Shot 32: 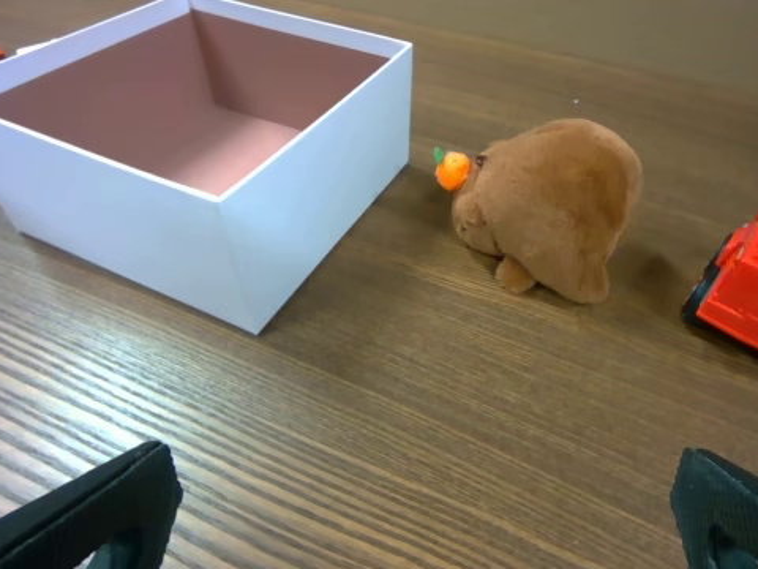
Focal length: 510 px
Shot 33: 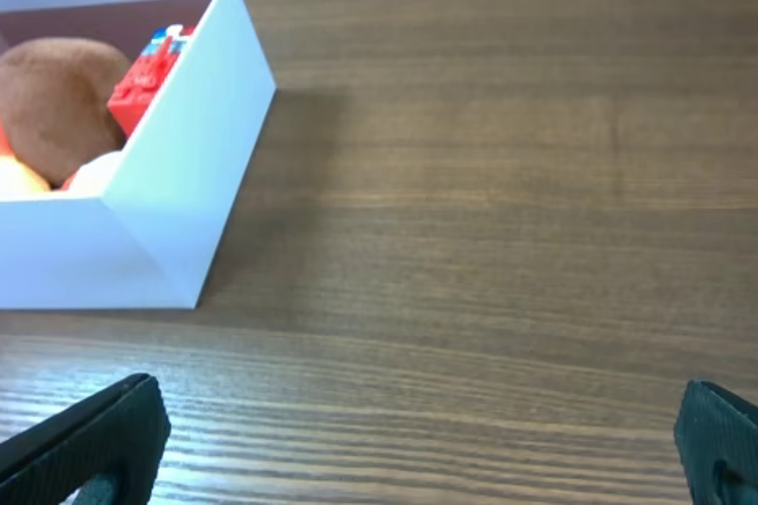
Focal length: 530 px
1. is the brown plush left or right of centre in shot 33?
Left
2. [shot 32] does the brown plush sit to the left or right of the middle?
Right
